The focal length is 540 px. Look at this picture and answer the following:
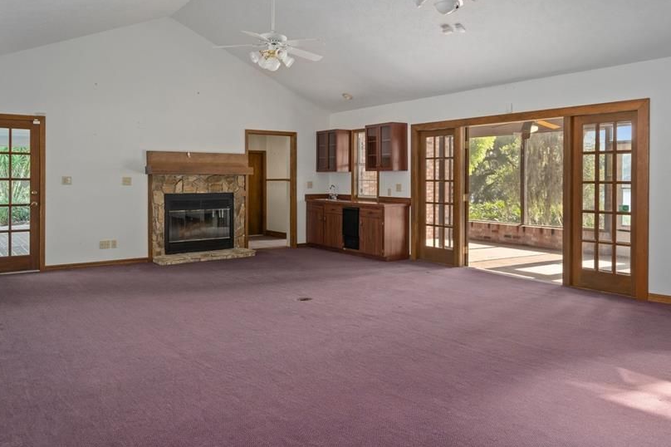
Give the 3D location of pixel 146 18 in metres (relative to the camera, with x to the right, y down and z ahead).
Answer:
(-2.75, -2.98, 7.69)

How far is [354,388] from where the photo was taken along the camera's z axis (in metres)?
3.51

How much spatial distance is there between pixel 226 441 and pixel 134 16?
625cm

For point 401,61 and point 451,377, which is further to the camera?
point 401,61

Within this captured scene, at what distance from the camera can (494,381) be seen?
3.64 metres

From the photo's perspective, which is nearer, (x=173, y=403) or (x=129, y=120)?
(x=173, y=403)

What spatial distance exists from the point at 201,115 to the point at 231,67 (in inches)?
40.9

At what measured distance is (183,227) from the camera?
9.01 meters

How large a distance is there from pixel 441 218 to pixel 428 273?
1.31 metres

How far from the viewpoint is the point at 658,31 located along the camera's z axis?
538 cm

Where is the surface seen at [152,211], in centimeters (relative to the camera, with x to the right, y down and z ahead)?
(-293, -19, 859)

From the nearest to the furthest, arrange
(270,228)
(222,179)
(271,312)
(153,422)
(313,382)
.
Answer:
(153,422), (313,382), (271,312), (222,179), (270,228)

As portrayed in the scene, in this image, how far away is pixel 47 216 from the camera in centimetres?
765

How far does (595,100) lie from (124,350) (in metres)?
5.79

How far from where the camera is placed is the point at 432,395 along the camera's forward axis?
3418 millimetres

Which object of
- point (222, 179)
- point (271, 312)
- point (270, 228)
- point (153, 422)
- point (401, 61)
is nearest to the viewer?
point (153, 422)

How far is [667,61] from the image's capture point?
19.0 ft

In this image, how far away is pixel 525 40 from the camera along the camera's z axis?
6.19 m

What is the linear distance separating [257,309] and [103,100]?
4.60m

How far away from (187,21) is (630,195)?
6.90 m

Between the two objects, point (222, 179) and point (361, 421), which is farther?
point (222, 179)

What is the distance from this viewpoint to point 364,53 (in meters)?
7.70

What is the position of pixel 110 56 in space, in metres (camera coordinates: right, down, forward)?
(-3.43, -2.55, 8.07)
